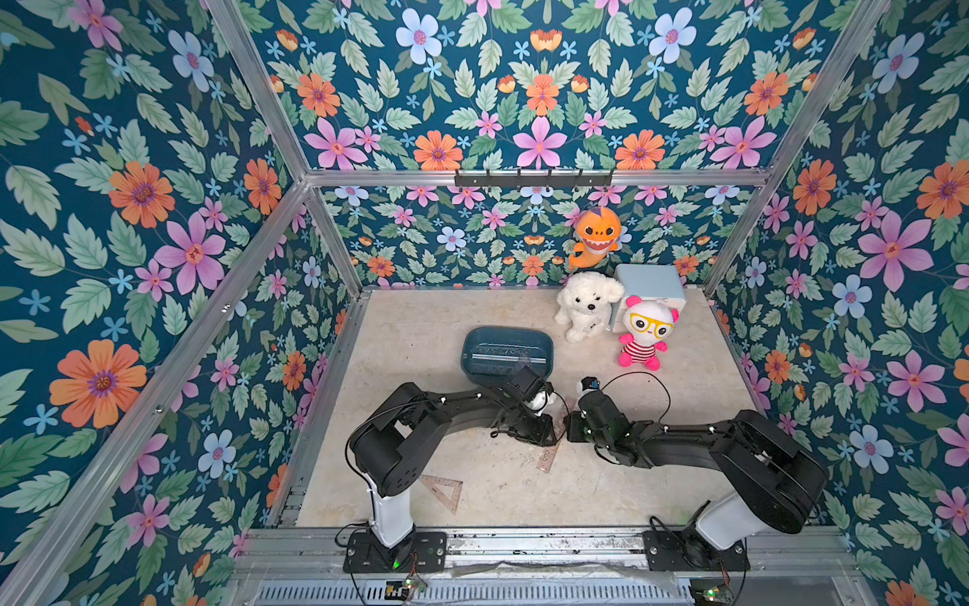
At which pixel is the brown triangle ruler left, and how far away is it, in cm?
(431, 482), 84.7 cm
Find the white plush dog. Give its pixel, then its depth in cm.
(585, 299), 96.7 cm
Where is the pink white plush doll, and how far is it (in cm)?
(649, 324), 94.3 cm
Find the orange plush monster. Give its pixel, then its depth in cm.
(599, 229), 98.6 cm
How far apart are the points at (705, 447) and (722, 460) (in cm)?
4.4
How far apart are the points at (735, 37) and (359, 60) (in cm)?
76.1
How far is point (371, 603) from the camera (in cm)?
70.8
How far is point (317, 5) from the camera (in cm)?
69.6
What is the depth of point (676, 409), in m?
0.962
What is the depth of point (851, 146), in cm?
75.2
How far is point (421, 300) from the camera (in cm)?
121.7
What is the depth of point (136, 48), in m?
0.555
